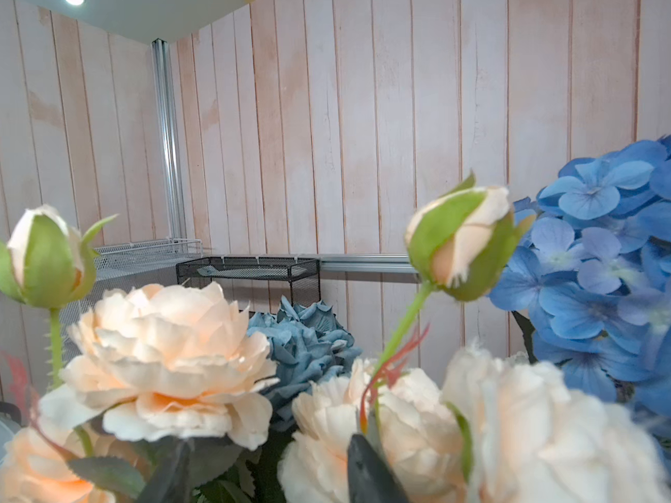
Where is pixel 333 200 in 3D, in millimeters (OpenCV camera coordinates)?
(-11, -102, 753)

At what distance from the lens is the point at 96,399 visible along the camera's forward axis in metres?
0.092

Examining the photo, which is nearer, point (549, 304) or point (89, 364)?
point (89, 364)

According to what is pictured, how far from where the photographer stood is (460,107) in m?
0.642

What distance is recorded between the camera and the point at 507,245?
0.339 feet

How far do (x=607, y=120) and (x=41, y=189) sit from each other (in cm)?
99.1

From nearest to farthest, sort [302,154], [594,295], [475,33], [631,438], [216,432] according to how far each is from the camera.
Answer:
[631,438] < [216,432] < [594,295] < [475,33] < [302,154]

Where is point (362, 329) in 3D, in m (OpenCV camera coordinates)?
(0.048, 0.154, 0.750)

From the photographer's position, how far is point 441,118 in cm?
65.5

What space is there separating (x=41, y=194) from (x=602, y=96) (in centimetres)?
98.7

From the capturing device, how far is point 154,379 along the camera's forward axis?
0.316 ft

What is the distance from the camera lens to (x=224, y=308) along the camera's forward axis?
0.117 meters

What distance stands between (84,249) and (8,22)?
0.857 metres

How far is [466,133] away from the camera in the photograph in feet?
2.108

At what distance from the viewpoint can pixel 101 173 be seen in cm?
74.6

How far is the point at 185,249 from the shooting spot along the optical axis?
0.896 m

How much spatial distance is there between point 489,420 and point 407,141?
25.33 inches

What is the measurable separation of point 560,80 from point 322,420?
2.051ft

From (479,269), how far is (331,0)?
77.2 cm

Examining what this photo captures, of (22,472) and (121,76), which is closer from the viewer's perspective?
(22,472)

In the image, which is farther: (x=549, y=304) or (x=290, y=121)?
(x=290, y=121)

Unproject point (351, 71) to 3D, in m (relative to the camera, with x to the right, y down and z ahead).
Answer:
(0.024, -0.333, 0.708)

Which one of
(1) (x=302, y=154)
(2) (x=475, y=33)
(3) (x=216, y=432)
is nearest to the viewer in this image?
(3) (x=216, y=432)
